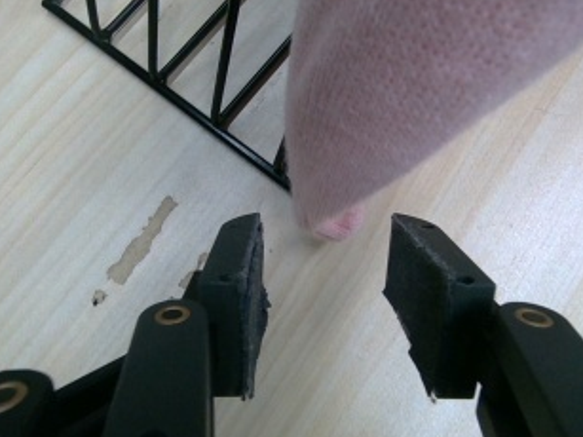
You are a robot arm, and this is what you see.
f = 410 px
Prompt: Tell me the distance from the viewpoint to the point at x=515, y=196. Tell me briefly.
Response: Seen from the camera, the point at x=515, y=196 lies at a depth of 16.3 centimetres.

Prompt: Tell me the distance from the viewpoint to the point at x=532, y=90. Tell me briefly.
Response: Seen from the camera, the point at x=532, y=90 lies at a depth of 17.2 centimetres.

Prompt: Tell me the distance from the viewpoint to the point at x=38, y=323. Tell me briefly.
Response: Seen from the camera, the point at x=38, y=323 lies at a depth of 15.5 centimetres.

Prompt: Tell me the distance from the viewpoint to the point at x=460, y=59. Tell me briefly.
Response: Seen from the camera, the point at x=460, y=59 lies at a depth of 6.2 centimetres.

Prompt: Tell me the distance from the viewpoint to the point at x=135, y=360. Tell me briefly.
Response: Seen from the camera, the point at x=135, y=360 lies at a depth of 6.0 centimetres.

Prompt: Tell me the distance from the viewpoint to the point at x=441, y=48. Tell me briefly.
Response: Seen from the camera, the point at x=441, y=48 lies at a depth of 6.2 centimetres.

